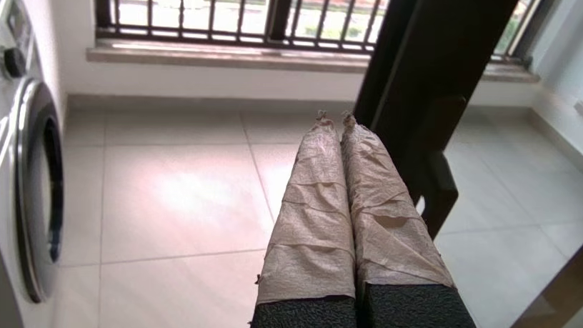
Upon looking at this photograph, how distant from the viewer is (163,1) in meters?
2.123

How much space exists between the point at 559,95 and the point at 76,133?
2.427 metres

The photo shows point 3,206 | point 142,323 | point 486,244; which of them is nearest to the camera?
point 3,206

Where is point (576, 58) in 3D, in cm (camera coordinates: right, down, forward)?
(150.8, -55.5, 240.3)

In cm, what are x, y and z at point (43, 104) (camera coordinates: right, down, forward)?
(-55.2, -13.2, 103.6)

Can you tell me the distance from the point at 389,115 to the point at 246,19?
80.71 inches

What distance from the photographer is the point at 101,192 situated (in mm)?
1666

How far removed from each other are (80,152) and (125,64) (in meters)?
0.462

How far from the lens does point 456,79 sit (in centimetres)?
35.4

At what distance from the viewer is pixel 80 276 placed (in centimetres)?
140.5

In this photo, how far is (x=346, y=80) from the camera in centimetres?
237.9

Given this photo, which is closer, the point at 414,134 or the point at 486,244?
the point at 414,134

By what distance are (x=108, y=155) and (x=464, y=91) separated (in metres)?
1.658

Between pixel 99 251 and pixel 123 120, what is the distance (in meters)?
0.665

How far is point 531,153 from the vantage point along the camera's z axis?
2.459m

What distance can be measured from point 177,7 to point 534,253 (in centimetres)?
192.0

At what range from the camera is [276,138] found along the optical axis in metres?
2.085

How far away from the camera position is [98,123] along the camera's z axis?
74.74 inches

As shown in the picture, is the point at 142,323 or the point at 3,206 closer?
the point at 3,206

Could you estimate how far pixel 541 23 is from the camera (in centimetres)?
258.3

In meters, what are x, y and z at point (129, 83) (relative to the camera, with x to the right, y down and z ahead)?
(-0.719, -0.357, 2.074)

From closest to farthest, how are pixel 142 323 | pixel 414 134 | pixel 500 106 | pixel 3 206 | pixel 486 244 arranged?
pixel 414 134, pixel 3 206, pixel 142 323, pixel 486 244, pixel 500 106
